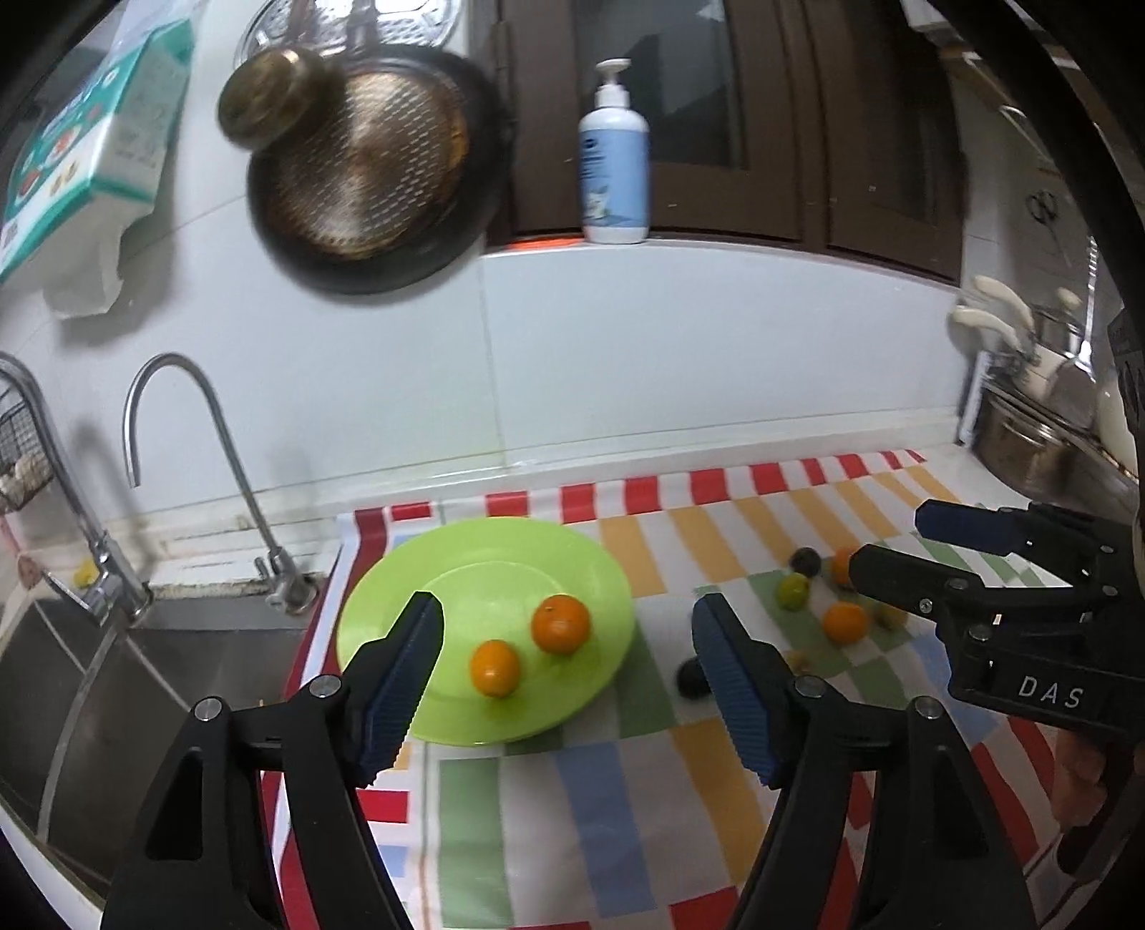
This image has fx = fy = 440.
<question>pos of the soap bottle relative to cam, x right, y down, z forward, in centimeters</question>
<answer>3.9, -29.4, 27.9</answer>
